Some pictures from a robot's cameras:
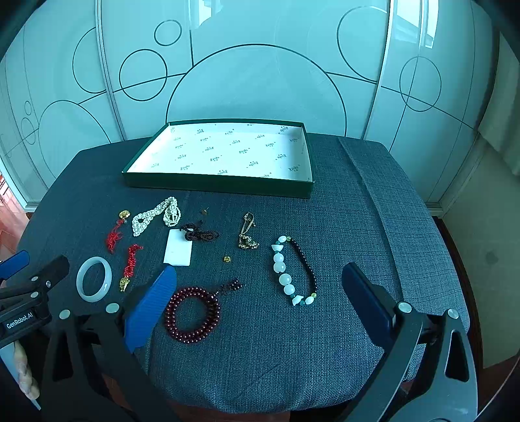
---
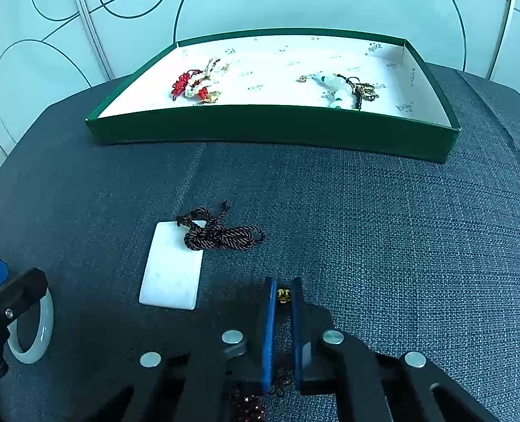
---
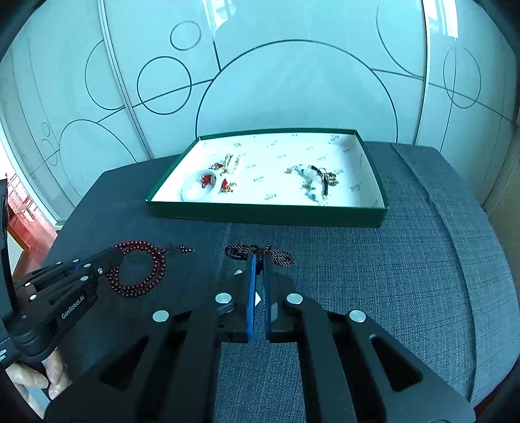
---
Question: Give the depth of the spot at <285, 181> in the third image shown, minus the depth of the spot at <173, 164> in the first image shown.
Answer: -60 millimeters.

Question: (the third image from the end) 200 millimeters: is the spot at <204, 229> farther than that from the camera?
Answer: Yes.

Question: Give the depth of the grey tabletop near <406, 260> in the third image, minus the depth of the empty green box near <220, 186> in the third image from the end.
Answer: -120 millimeters.

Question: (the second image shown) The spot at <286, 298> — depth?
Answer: 119 millimeters.

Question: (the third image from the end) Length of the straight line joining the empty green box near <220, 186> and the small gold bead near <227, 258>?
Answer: 116 millimeters.

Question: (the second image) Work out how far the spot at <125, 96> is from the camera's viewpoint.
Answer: 259 millimeters.

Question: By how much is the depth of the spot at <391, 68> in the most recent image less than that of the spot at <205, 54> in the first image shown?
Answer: 70 millimeters.

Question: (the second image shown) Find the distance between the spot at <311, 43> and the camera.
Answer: 289 millimeters.

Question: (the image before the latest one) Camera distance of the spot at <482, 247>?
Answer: 119 millimeters.

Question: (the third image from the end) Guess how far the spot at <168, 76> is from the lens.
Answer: 367 millimeters.

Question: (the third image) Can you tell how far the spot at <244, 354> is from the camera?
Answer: 142 millimeters.

